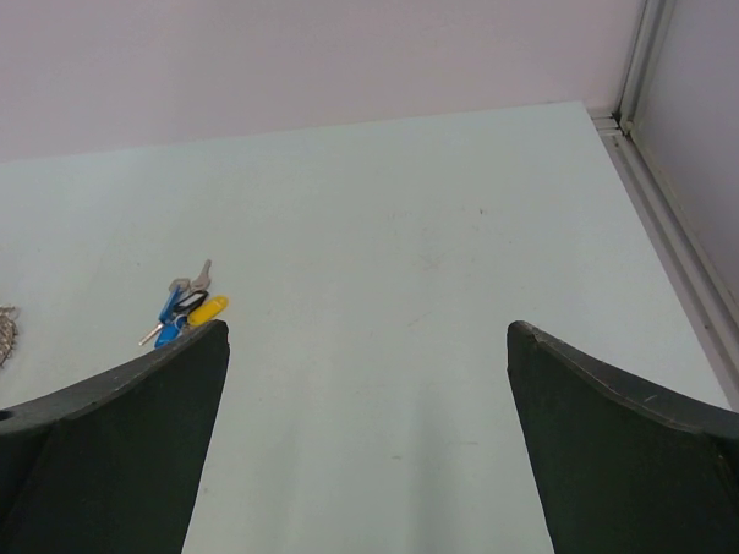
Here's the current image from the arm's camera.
the keys seen at 182,313 depth from viewpoint = 20.5in
estimated depth of pixel 209,525 = 14.9in
the metal frame rail seen at 675,250 depth estimate = 20.1in
direct distance the keys seen at 182,313–the metal frame rail seen at 675,250 = 21.2in
measured distance pixel 516,176 to pixel 346,9 = 12.2in
